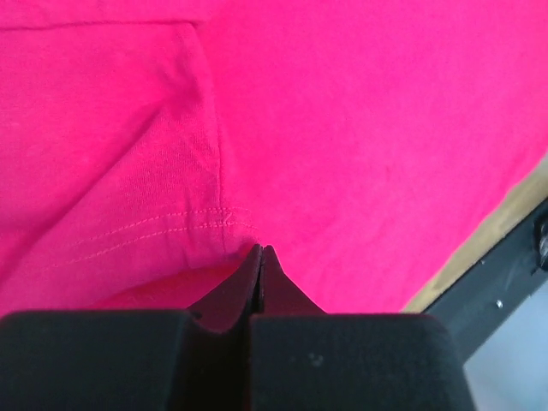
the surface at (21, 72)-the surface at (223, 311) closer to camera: surface at (223, 311)
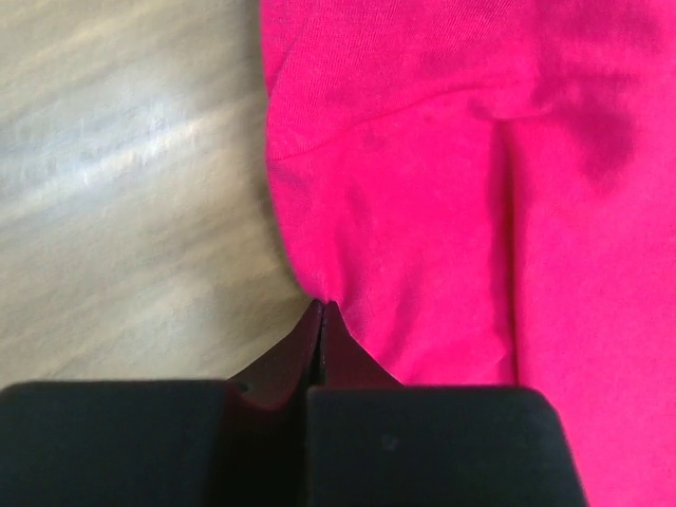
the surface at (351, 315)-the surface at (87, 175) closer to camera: surface at (87, 175)
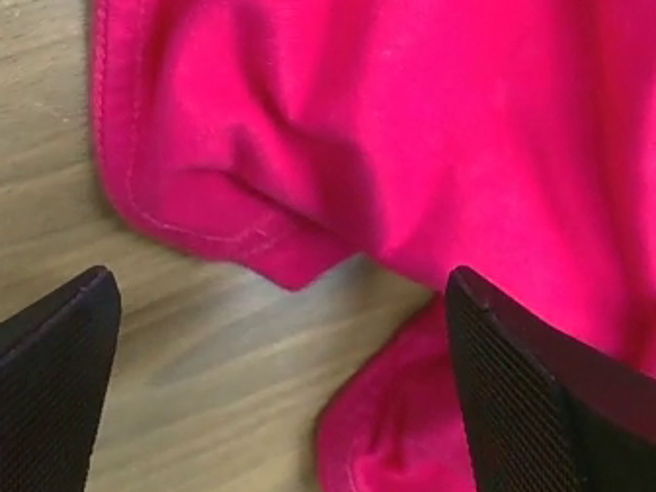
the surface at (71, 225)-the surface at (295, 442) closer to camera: surface at (71, 225)
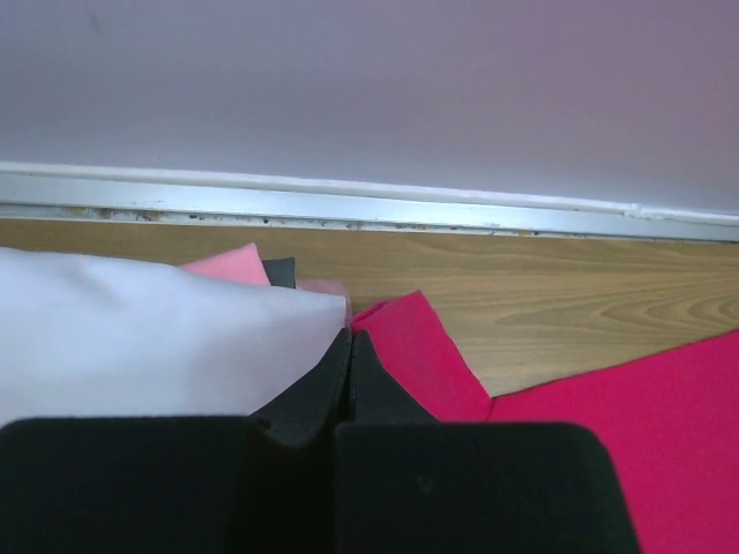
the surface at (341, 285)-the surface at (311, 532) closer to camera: surface at (311, 532)
